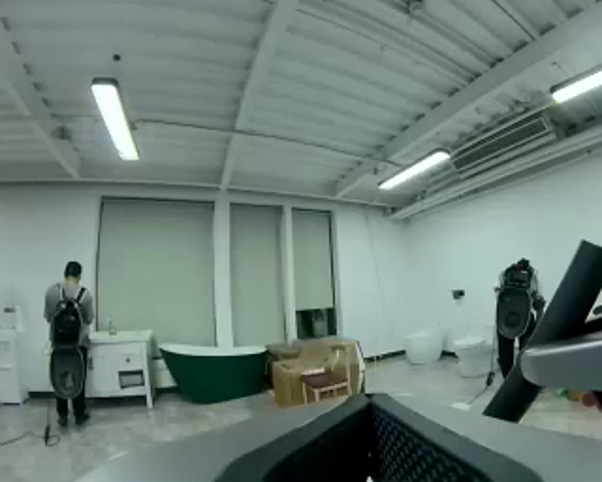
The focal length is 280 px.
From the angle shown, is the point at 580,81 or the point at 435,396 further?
the point at 435,396

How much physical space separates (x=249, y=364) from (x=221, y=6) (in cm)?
336.3

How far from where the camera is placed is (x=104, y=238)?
3.576 meters

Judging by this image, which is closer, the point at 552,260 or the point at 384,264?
the point at 552,260

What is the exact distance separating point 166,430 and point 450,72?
401.4 centimetres

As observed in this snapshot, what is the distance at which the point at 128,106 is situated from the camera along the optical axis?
2427 mm

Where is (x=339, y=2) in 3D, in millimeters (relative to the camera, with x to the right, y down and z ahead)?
(167, -1483, 1474)

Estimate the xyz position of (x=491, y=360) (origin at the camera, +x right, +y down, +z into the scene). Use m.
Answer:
(2.316, 1.512, 2.823)

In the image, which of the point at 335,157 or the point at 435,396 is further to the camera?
the point at 335,157

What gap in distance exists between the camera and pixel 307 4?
150.7cm

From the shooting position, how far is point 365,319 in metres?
4.426

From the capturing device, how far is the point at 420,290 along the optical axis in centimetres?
454.2

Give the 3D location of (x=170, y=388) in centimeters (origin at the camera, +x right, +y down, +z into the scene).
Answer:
(-174.0, 184.7, 336.8)

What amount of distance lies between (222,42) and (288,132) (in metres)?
1.339

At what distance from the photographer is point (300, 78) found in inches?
86.68

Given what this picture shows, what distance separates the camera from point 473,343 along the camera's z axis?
2872 millimetres

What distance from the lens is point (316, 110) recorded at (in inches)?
103.97

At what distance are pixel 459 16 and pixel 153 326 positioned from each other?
447.9cm

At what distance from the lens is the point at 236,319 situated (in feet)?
12.945

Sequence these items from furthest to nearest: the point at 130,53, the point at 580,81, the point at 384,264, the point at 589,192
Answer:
the point at 384,264 → the point at 589,192 → the point at 130,53 → the point at 580,81

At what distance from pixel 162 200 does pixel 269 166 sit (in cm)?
157.3

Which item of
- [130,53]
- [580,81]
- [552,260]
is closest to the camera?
[580,81]

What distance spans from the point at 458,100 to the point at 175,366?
392.6 cm
